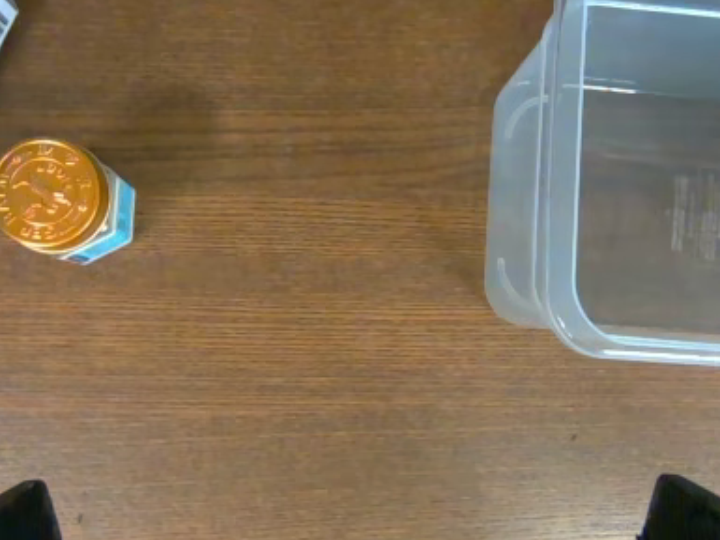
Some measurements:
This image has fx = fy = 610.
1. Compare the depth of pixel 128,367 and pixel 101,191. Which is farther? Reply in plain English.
Pixel 128,367 is more distant.
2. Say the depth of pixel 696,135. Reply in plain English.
295 mm from the camera.
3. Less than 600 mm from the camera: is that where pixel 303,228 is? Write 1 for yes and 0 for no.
1
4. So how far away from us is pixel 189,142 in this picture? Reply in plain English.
Roughly 271 mm.
